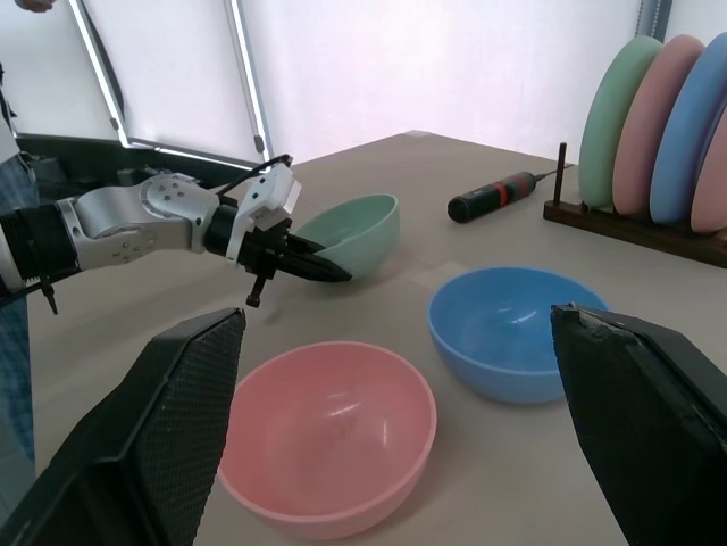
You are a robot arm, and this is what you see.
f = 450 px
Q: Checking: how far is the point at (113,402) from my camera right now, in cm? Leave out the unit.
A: 6.3
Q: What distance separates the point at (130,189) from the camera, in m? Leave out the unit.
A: 0.390
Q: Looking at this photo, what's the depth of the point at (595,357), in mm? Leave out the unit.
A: 81
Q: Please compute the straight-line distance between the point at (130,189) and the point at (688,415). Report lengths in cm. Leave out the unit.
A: 42.0
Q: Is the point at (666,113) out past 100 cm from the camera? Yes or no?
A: no
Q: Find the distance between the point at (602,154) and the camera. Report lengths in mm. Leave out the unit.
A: 456
